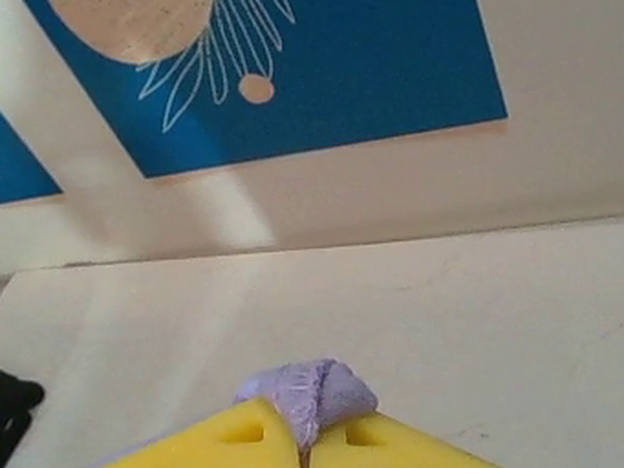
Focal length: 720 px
Which object, point column 518, row 399 or point column 63, row 244, has more distance to the camera? Answer in a sentence.
Answer: Of point column 518, row 399 and point column 63, row 244, the more remote from the camera is point column 63, row 244.
Next: point column 452, row 50 or point column 363, row 461, which is closer to the camera? Answer in a sentence.
Answer: Of point column 452, row 50 and point column 363, row 461, the shallower in depth is point column 363, row 461.
What's the 3D distance point column 326, row 245 to point column 363, row 461? Give it in mm. Answer in a sentence.
Answer: In the real scene, point column 326, row 245 and point column 363, row 461 are separated by 772 mm, point to point.
Point column 26, row 425 to point column 452, row 50, how far? Give it in mm. Answer in a sentence.
Answer: Point column 26, row 425 and point column 452, row 50 are 606 mm apart.
Give the depth of point column 326, row 245 relative to the camera. Give it in mm. Answer in a sentence.
Answer: The estimated depth of point column 326, row 245 from the camera is 847 mm.
